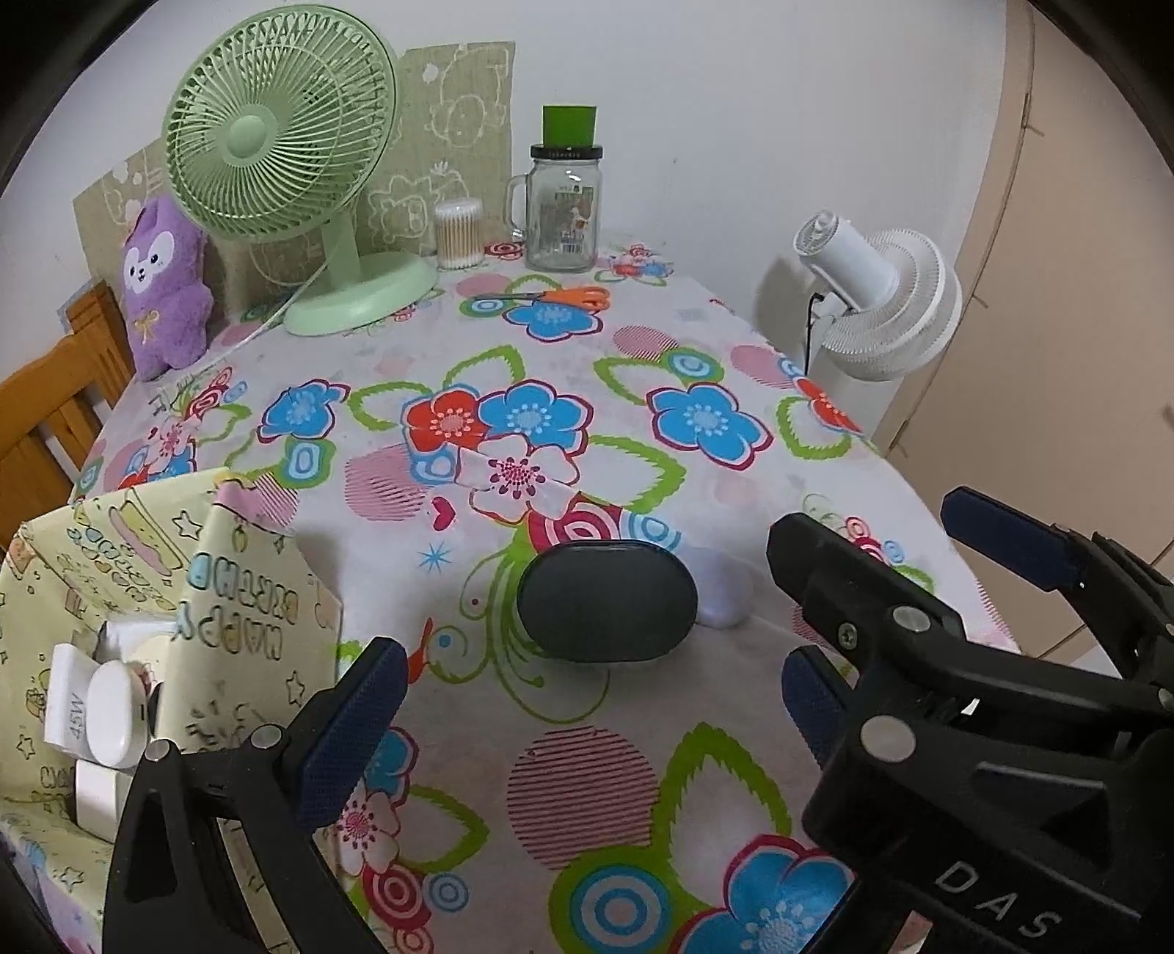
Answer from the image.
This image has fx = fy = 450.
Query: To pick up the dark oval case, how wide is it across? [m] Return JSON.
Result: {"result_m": 0.075}
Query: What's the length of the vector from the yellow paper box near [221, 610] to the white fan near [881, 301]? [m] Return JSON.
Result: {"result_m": 0.774}
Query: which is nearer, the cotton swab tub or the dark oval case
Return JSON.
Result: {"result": "dark oval case"}
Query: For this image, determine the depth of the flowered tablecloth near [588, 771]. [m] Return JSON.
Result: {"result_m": 0.153}
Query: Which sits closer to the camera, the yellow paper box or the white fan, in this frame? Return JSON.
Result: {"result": "yellow paper box"}
